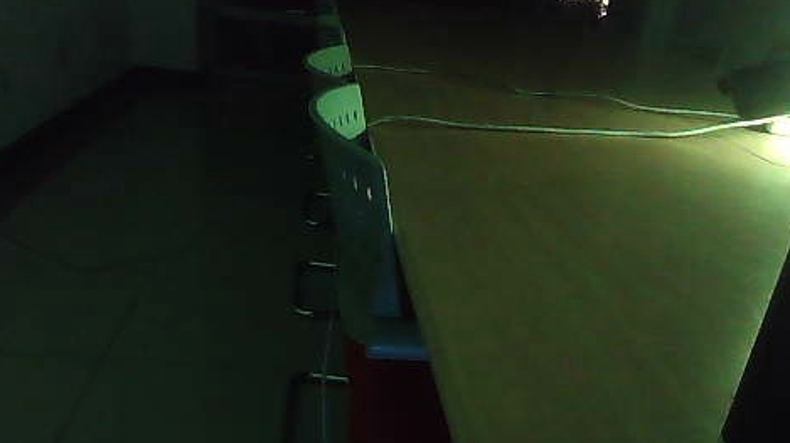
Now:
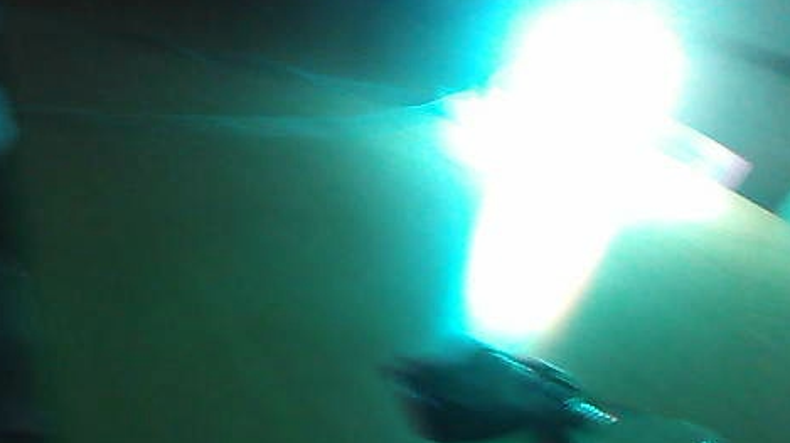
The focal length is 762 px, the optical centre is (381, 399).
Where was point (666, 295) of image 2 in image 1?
out of view
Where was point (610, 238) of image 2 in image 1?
out of view
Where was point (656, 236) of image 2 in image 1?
out of view
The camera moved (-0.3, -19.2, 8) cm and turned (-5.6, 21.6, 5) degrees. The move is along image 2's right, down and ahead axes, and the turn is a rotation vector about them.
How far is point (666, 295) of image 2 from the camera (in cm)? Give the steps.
Match in image 1: out of view, so can't triangulate
Estimated depth: about 92.1 cm
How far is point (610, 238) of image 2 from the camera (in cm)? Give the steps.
Match in image 1: out of view, so can't triangulate
Estimated depth: about 105.8 cm
